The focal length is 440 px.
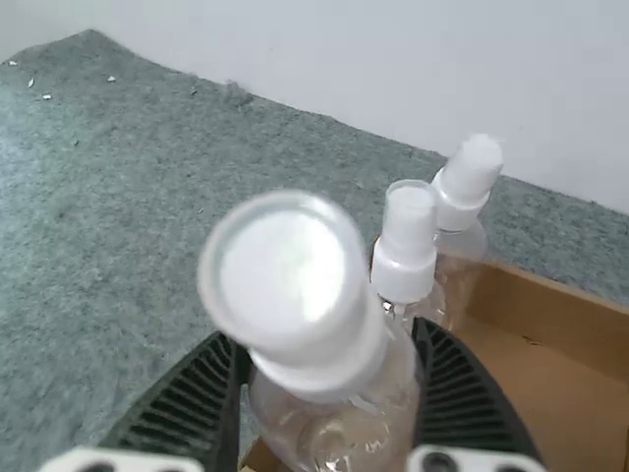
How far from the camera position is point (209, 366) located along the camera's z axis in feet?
0.32

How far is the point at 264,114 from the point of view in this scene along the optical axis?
0.46 m

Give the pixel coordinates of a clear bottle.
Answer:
(294, 296)

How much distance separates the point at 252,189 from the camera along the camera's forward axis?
1.236 ft

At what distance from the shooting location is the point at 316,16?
1.256 ft

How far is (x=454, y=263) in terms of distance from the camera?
20.6 centimetres

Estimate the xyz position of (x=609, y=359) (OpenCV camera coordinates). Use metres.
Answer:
(0.161, 0.069, 0.251)

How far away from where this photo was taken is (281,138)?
0.42 meters

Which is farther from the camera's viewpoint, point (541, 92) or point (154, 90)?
point (154, 90)

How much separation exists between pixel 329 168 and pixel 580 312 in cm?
22.9

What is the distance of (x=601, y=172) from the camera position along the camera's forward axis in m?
0.34

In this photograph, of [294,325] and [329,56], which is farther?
[329,56]

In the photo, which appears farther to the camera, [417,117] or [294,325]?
[417,117]

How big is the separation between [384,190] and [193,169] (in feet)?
0.56

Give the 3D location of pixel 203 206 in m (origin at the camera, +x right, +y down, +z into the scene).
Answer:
(-0.100, -0.025, 0.365)

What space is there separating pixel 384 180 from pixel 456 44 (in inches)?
4.61

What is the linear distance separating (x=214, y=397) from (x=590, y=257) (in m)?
0.31

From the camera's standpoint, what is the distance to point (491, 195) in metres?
0.37
